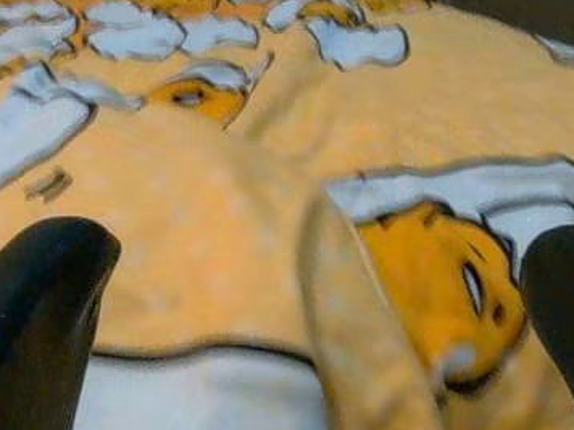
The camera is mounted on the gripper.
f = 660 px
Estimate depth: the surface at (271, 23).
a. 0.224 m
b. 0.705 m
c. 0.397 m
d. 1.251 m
b.

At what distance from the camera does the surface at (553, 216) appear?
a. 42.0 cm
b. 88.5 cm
a.

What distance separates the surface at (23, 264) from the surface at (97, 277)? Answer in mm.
16 mm

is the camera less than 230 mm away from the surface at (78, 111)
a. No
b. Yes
a.

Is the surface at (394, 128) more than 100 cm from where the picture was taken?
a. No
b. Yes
a.

